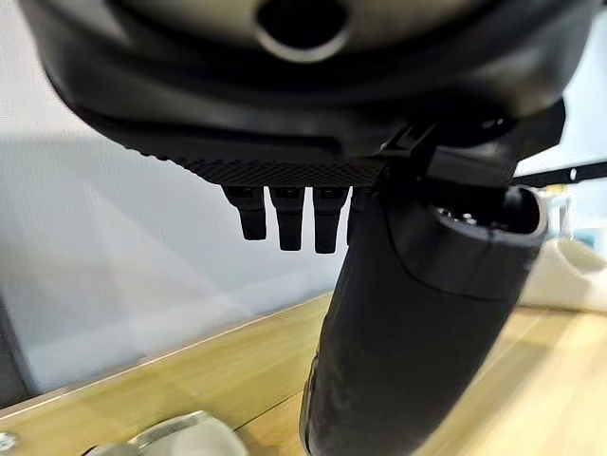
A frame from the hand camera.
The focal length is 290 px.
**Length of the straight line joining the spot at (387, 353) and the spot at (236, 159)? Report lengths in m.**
0.059 m

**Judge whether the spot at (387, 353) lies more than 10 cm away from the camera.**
no

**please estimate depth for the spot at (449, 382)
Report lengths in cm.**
7.3 cm

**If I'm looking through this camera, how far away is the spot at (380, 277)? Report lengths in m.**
0.065 m

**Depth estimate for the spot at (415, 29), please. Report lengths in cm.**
3.9 cm

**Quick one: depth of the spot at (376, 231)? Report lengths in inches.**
2.5 in

